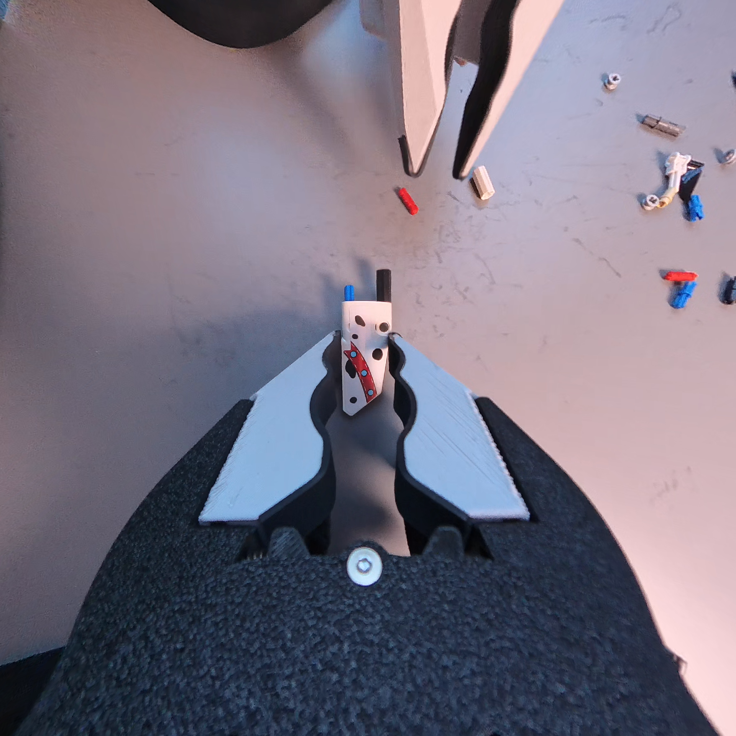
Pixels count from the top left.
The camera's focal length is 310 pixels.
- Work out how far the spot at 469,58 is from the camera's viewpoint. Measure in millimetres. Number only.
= 137
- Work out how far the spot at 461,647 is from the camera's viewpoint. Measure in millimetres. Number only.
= 43
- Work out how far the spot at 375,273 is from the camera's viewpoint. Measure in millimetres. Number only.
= 165
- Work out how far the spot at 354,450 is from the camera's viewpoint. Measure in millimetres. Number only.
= 149
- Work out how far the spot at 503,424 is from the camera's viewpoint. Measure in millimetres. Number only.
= 86
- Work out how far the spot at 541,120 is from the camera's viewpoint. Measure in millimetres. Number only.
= 186
